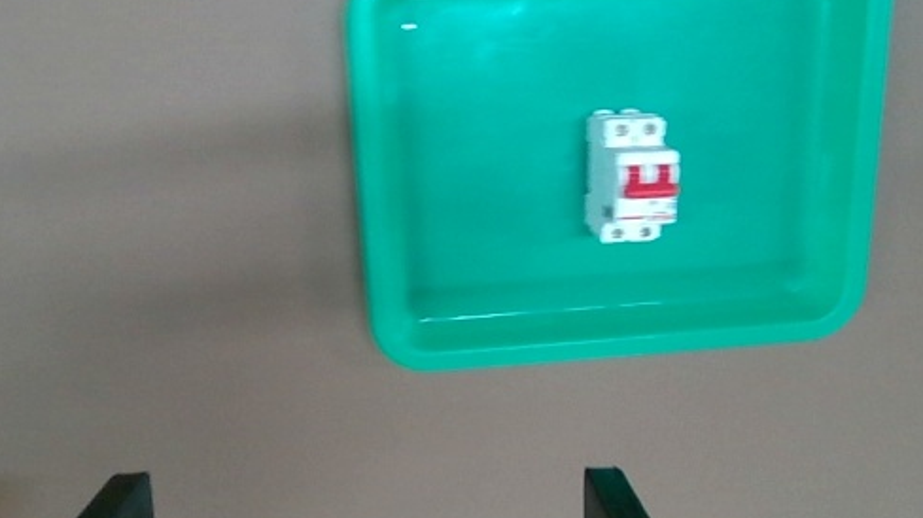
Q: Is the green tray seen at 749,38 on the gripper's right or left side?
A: Should be right.
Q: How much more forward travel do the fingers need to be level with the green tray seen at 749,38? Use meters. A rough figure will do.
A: Approx. 0.32 m.
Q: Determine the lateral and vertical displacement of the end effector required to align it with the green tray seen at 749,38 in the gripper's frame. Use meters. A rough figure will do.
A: You'd move 0.23 m to the right and 0.14 m up.
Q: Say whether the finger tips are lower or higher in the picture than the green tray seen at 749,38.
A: The finger tips are lower in the picture.
